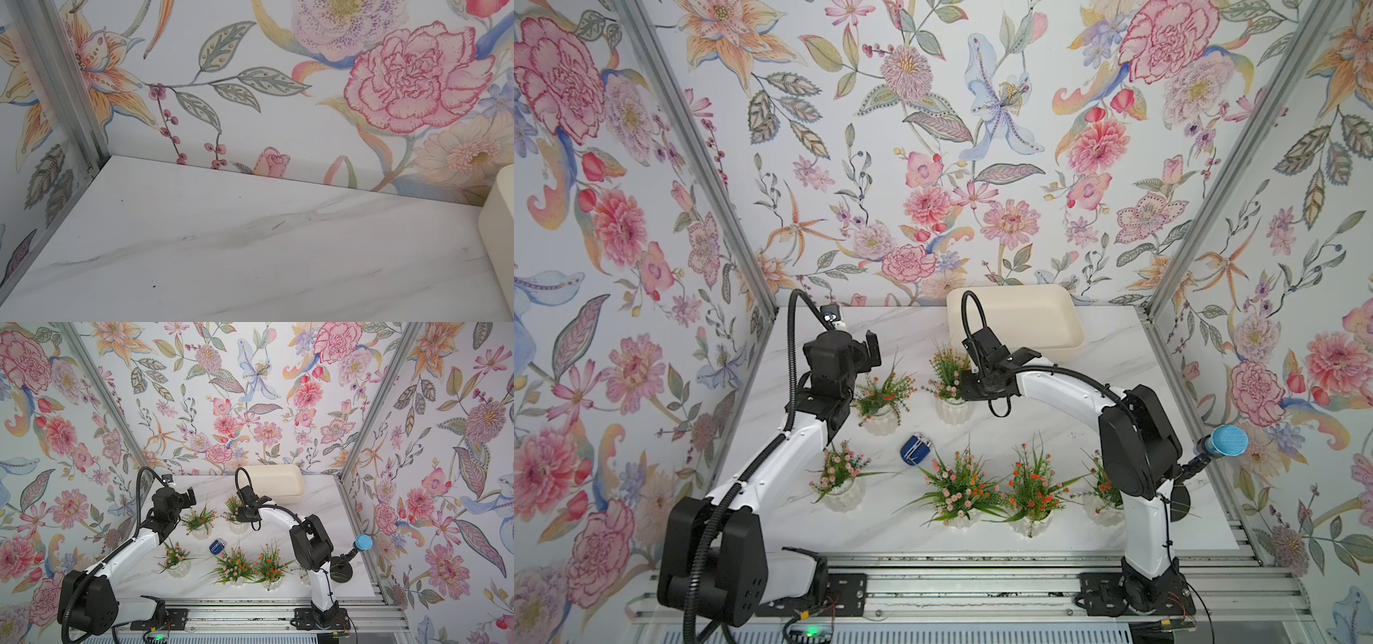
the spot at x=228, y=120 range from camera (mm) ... 487
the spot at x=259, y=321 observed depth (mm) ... 347
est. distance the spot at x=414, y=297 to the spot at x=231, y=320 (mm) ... 201
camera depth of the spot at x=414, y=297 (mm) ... 359
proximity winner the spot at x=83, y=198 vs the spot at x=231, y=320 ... spot at x=231, y=320
